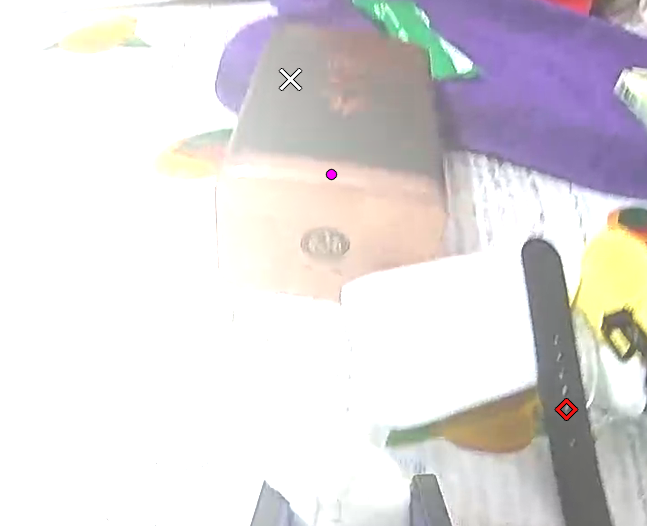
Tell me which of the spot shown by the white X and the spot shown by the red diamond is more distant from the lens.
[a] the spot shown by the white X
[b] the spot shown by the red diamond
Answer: [a]
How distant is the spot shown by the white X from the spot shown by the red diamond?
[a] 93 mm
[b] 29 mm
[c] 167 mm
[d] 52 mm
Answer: [c]
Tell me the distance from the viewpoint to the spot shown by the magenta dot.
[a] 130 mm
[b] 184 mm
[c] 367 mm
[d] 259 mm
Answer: [b]
